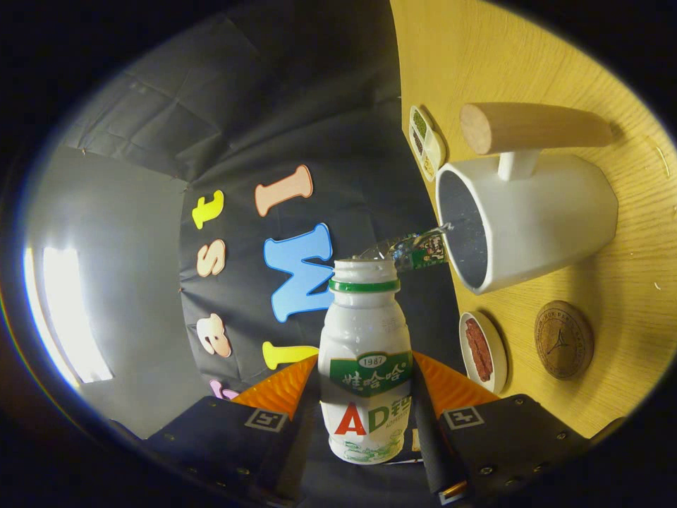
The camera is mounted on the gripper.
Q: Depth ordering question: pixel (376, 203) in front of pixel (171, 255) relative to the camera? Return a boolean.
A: True
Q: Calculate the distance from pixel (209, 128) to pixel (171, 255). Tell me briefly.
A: About 93.6 cm apart.
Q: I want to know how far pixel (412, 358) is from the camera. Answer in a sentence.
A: It's 11.8 cm away.
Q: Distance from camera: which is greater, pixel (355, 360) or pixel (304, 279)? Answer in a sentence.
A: The more distant is pixel (304, 279).
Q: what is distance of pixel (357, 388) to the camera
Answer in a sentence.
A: The camera is 9.5 cm from pixel (357, 388).
